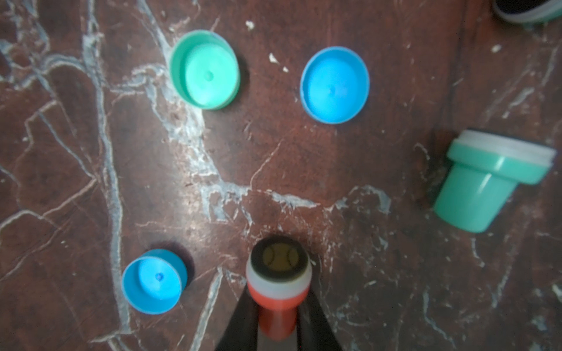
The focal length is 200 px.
- the surface at column 233, row 271 distance from viewpoint (inches): 4
- the surface at column 481, row 270 camera range (inches): 4
- camera-to-surface at column 279, row 82 distance (inches): 3
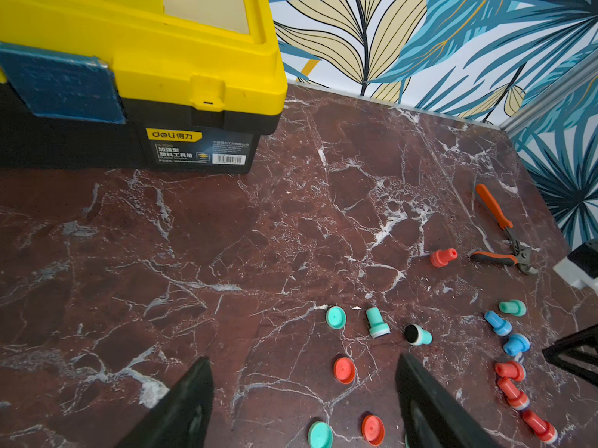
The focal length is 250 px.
- the surface at column 12, row 289 distance from viewpoint (inches): 10
- the surface at column 27, row 258 camera range (inches): 10
- camera-to-surface at column 536, row 382 distance (inches): 16
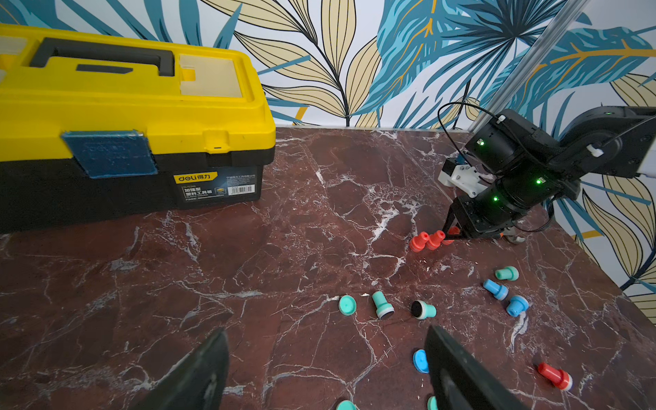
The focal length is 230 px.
- the surface at column 135, row 144 distance from viewpoint (inches): 10
- the surface at column 59, row 367 camera range (inches): 10
- camera-to-surface at column 379, row 96 distance (inches): 25
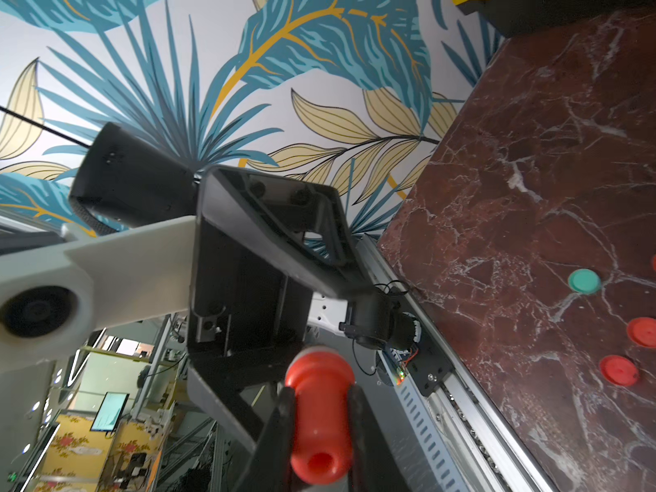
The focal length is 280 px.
- the surface at column 331, row 190 distance from viewpoint (inches): 6
- the surface at column 451, row 222 camera range (inches): 21
- camera-to-surface at column 379, row 149 distance (inches): 27
